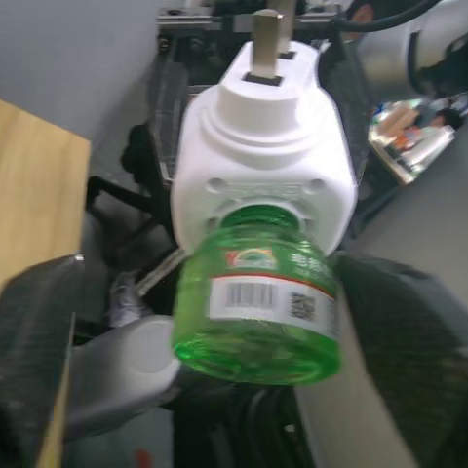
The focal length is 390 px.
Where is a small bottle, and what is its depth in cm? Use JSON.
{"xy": [254, 311], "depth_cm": 8.2}
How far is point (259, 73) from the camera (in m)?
0.10
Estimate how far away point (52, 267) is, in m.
0.09
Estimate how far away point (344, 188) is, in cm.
9.9
